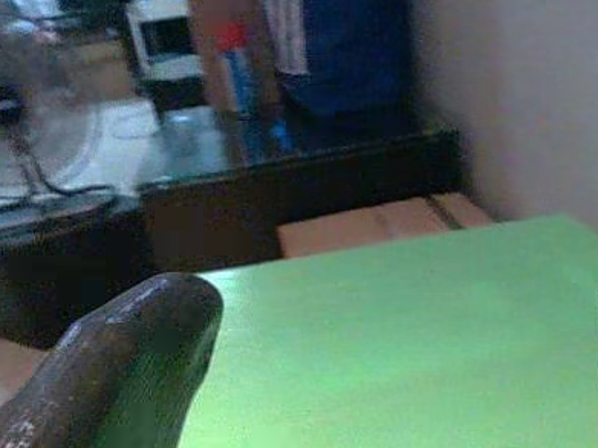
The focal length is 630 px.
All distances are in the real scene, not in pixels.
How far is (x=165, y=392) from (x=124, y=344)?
0.039 feet

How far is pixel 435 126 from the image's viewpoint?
98.0 centimetres

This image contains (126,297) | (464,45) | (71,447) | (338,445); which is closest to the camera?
(71,447)

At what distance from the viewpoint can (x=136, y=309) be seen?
0.08 m

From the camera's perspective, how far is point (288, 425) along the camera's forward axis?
0.43 meters

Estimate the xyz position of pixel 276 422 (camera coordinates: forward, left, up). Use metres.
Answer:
(0.433, 0.016, -0.140)

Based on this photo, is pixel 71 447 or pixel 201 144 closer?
pixel 71 447

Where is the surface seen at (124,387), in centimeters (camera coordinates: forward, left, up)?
(7.3, 2.0, -1.9)

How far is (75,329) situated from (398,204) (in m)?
0.90

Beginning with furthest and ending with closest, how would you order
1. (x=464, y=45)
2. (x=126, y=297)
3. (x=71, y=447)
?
1. (x=464, y=45)
2. (x=126, y=297)
3. (x=71, y=447)

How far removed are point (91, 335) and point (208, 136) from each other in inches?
41.09

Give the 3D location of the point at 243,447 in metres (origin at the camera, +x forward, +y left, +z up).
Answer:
(0.417, 0.037, -0.151)

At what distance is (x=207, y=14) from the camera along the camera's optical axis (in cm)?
116.8

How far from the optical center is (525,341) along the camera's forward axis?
0.48 metres

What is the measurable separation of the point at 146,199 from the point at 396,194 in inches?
14.80

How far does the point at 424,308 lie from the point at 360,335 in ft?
0.22

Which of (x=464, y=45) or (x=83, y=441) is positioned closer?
(x=83, y=441)

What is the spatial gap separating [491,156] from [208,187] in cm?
41.2

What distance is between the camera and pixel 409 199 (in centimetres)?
97.7

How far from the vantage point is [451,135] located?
959 mm

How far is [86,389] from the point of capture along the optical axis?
69 mm

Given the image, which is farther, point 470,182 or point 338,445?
point 470,182

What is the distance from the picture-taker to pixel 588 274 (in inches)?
21.94
